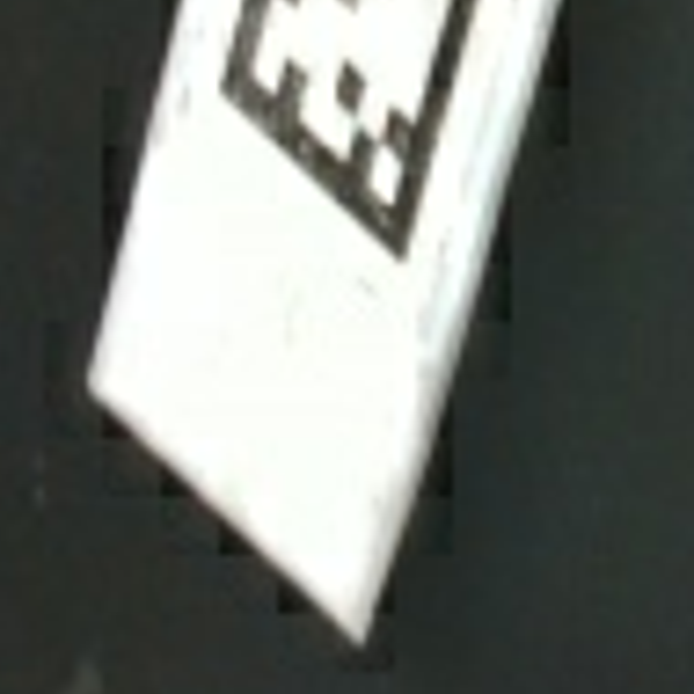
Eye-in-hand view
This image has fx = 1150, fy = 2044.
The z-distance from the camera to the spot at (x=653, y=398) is 13.4 centimeters.
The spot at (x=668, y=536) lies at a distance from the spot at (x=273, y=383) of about 5.2 centimeters.
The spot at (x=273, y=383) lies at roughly 11.4 centimeters from the camera.
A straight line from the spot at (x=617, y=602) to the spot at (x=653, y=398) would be 1.5 centimeters long.
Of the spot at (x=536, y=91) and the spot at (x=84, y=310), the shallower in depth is the spot at (x=536, y=91).
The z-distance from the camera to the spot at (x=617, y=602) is 13.9 centimeters.
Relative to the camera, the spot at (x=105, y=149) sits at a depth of 14.9 centimeters.
